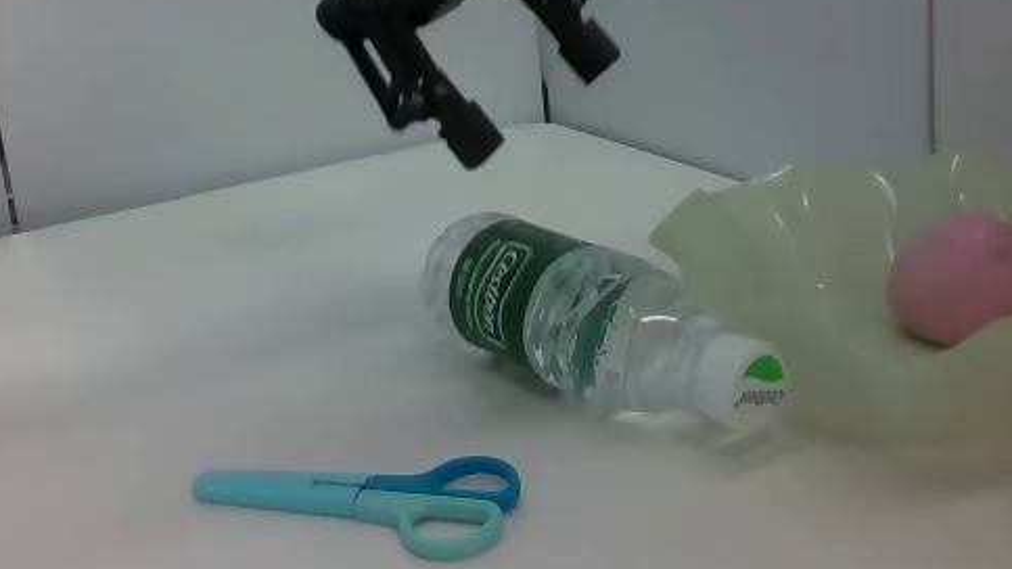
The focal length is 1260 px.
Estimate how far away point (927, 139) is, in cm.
64.5
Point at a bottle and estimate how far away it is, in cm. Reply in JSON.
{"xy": [584, 314], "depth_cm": 48.1}
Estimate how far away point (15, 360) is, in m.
0.622
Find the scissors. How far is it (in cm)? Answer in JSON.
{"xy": [389, 501], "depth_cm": 44.3}
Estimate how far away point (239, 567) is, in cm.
42.3
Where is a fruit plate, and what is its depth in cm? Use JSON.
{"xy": [789, 252], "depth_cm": 58.1}
